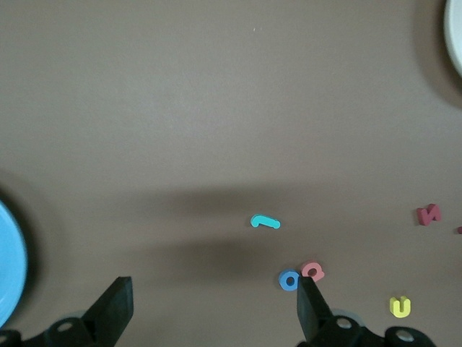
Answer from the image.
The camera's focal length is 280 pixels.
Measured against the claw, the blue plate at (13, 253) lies left.
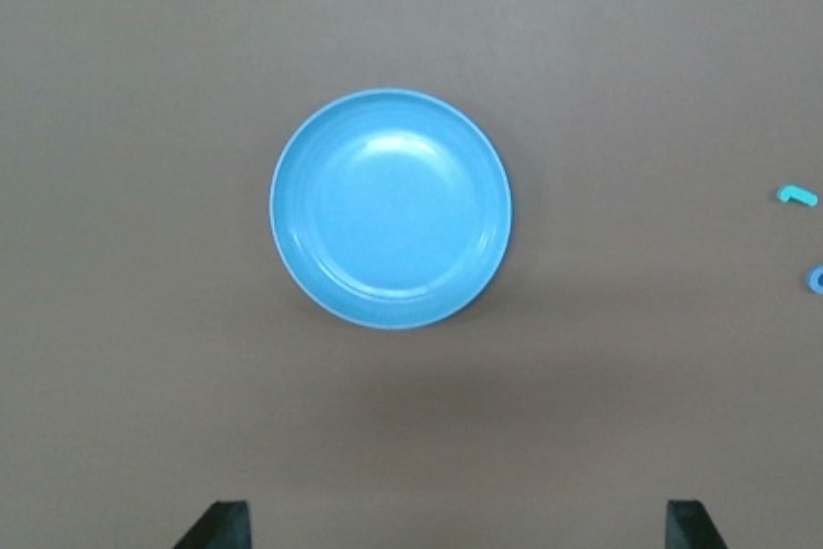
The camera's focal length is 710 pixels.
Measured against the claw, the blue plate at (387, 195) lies left.
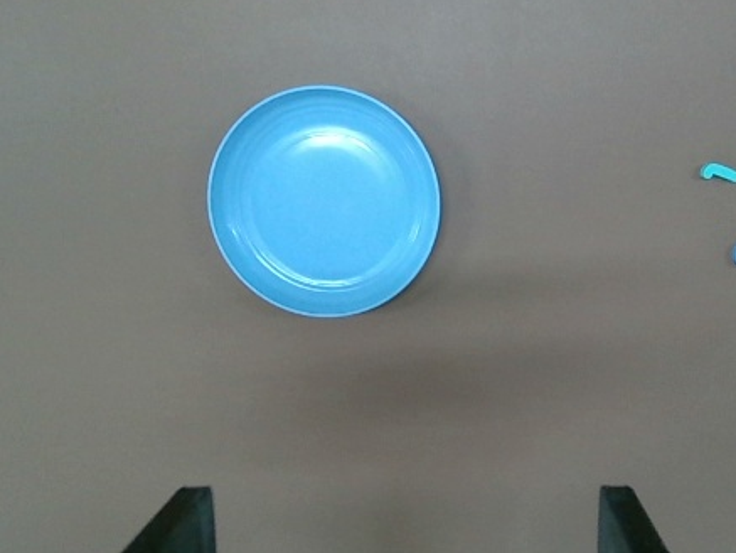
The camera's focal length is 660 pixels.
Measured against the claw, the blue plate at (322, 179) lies left.
